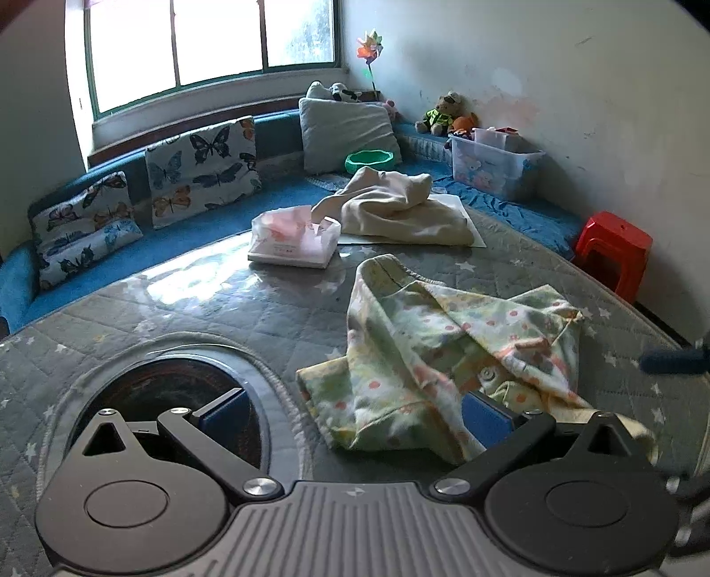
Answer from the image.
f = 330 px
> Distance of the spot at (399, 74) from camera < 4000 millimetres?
yep
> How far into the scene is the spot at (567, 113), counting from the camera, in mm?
1114 millimetres
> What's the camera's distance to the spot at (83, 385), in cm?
29.2 centimetres
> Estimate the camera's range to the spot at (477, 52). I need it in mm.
1327 millimetres
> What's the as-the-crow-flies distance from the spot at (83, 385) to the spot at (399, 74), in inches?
97.2 inches
